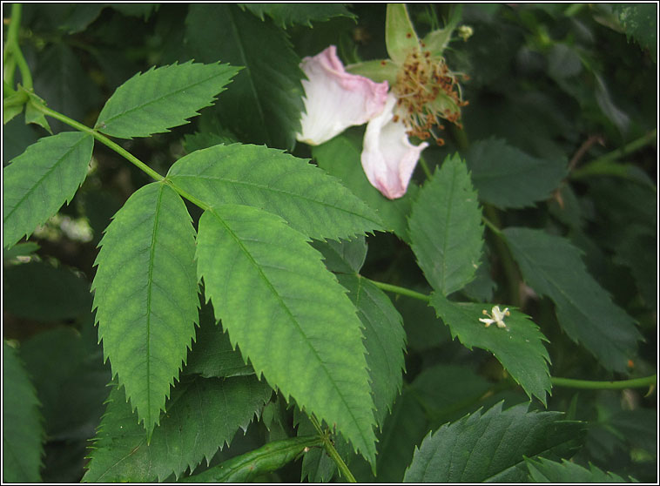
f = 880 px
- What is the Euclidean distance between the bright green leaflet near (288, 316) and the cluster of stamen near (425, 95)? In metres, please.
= 0.063
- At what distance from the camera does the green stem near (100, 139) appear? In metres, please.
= 0.115
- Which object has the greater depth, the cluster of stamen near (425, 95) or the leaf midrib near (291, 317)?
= cluster of stamen
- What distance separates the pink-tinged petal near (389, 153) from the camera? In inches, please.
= 5.5
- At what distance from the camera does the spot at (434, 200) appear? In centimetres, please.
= 13.3
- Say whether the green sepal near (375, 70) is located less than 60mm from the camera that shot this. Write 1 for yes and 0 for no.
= 0
